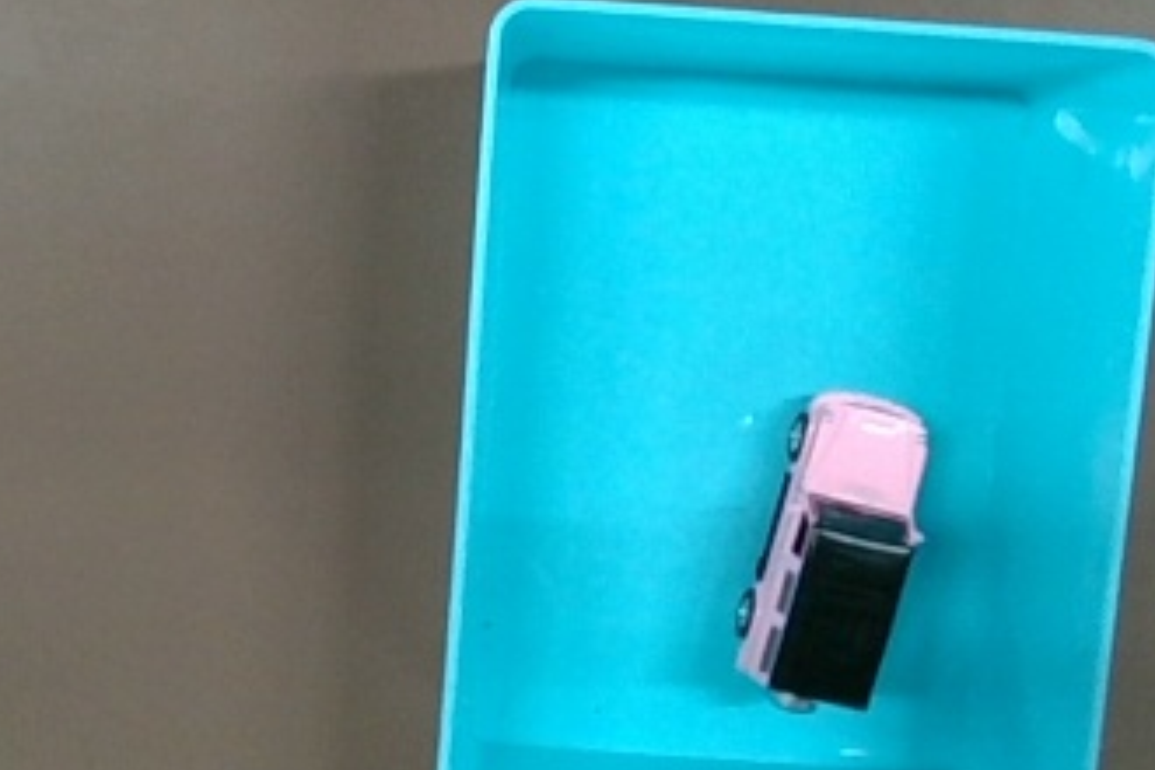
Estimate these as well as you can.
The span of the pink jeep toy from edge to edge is 0.06 meters.
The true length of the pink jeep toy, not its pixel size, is 0.13 meters.
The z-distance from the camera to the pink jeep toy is 0.54 meters.
